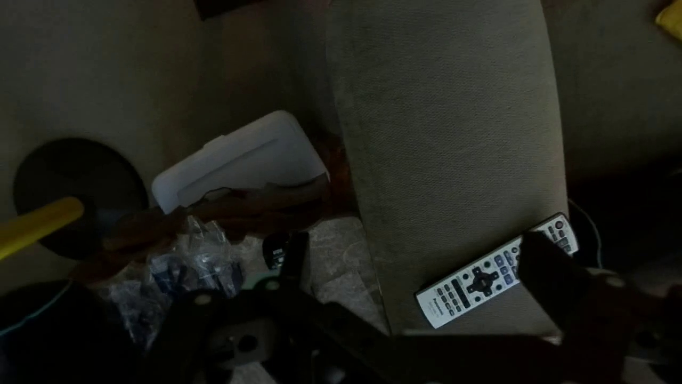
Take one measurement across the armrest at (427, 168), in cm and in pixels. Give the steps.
Physical size ≈ 25.7 cm
Edges: (352, 174), (564, 158)
Size in pixels = √((564 - 352)² + (174 - 158)²) = 213 px
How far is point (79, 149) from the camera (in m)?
1.068
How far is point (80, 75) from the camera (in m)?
1.024
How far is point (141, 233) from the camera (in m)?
0.768
